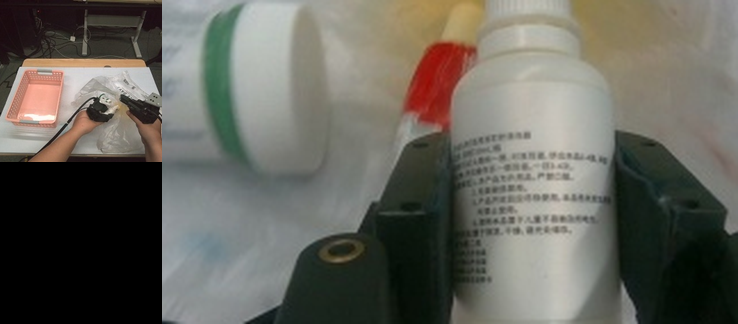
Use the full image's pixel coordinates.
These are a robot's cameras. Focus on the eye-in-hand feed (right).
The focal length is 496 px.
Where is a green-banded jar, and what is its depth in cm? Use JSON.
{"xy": [174, 85], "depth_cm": 10.3}
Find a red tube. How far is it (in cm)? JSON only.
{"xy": [436, 81], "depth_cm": 13.2}
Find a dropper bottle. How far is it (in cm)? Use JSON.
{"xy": [538, 192], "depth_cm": 8.5}
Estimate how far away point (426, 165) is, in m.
0.091
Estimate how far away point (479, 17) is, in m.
0.153
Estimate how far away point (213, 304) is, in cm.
11.7
